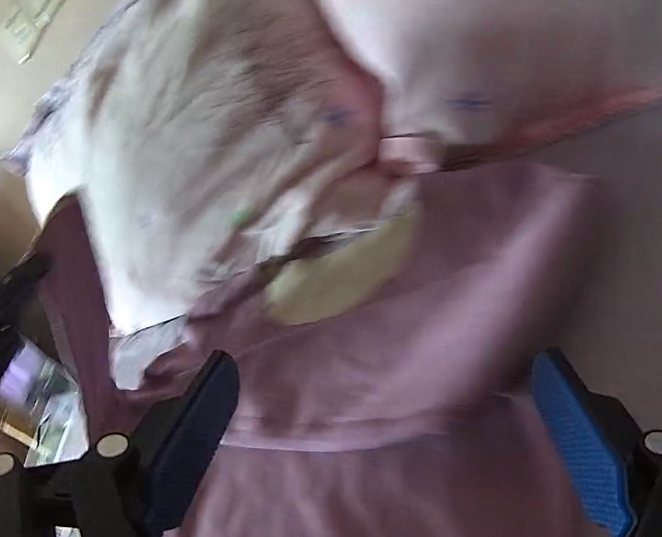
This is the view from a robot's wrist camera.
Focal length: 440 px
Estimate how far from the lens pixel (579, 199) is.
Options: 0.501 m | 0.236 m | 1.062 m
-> 0.236 m
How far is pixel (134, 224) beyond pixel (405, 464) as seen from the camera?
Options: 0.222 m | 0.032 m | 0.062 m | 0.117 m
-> 0.222 m
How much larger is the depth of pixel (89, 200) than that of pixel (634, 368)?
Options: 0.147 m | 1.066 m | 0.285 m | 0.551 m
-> 0.285 m
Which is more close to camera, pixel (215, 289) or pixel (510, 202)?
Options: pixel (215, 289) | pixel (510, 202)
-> pixel (510, 202)
